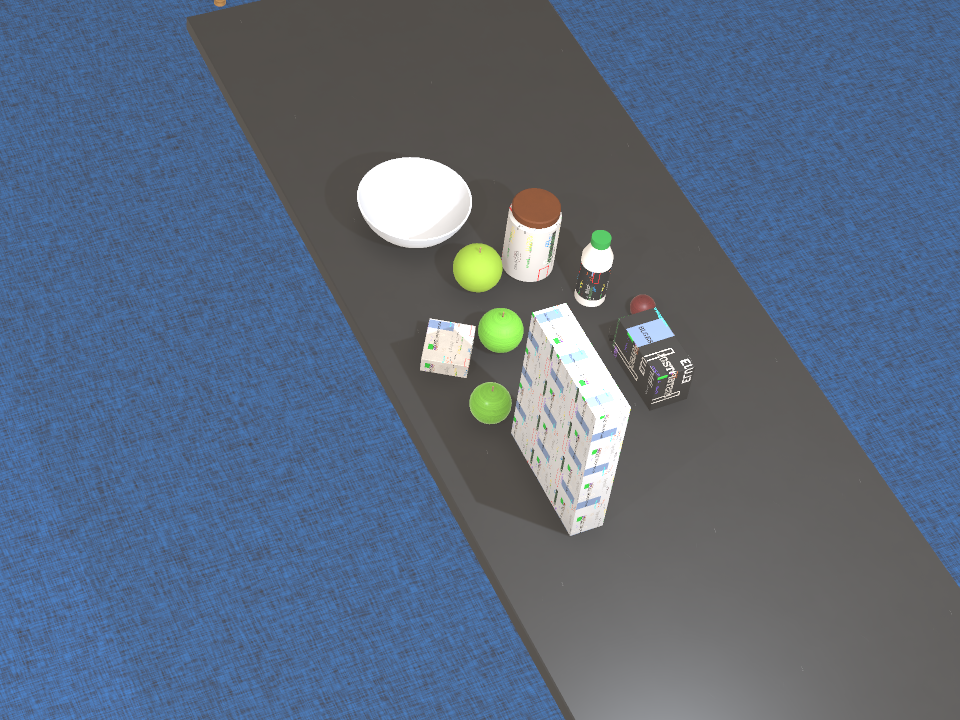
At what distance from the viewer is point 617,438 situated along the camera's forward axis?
2916 millimetres

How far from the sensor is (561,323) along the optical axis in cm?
295.4

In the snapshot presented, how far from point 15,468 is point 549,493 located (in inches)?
56.64

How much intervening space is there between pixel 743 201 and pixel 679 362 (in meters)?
1.66

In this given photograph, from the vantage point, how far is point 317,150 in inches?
137.91

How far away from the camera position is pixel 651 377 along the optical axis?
3182mm

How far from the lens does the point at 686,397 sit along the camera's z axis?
3.24m

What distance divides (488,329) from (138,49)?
197.3cm

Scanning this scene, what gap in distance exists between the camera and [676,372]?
3.17 meters

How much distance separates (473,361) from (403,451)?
40.45 inches

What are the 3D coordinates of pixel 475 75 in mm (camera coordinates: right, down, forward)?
(-8, -480, 3652)

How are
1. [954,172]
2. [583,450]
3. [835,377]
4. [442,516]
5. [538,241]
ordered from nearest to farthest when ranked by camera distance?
[583,450] → [538,241] → [442,516] → [835,377] → [954,172]

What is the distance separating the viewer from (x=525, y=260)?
3.32m

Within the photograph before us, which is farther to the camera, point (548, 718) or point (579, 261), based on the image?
point (548, 718)

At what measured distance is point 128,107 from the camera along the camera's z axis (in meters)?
4.79

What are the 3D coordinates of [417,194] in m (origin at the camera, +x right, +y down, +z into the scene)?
(-0.099, -0.263, 3.444)

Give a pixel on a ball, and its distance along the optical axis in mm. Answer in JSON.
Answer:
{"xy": [641, 303], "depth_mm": 3307}

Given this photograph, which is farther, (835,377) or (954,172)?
(954,172)
